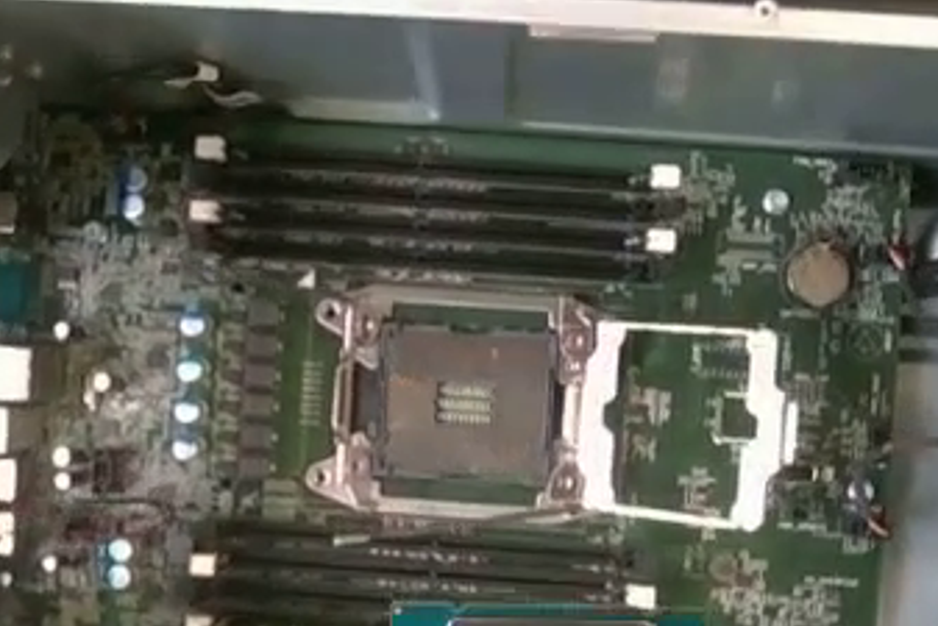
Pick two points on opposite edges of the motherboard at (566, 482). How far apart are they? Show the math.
True size ≈ 28.8 cm
Edge pixels: (26, 455), (879, 499)
Apparent size = √((879 - 26)² + (499 - 455)²) = 854 px
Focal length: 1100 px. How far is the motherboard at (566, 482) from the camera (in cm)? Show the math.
Depth = focal length · true size / apparent size = 1100 · 28.8 / 854 = 37.1 cm
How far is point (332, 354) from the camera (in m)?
0.37
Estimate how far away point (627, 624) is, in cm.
16.3
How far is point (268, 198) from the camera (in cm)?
36.8
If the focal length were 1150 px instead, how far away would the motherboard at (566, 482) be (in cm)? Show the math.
Depth = focal length · true size / apparent size = 1150 · 28.8 / 854 = 38.8 cm
